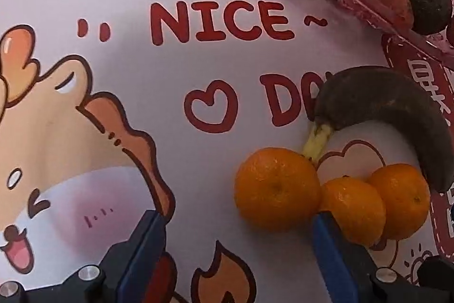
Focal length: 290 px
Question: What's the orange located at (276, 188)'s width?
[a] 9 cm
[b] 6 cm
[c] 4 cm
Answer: c

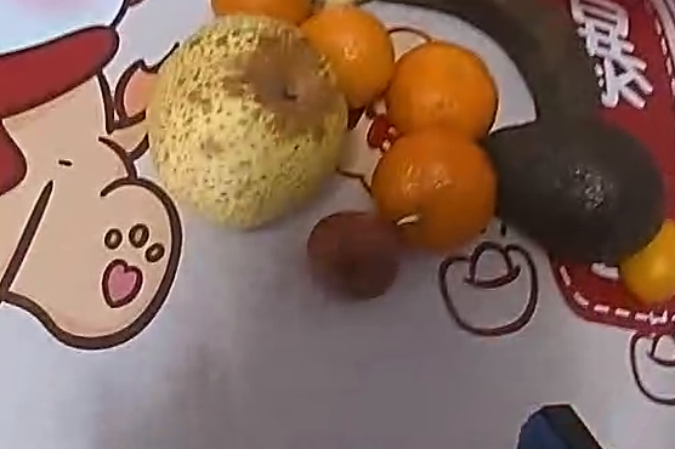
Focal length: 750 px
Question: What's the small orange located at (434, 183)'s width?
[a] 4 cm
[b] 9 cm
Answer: a

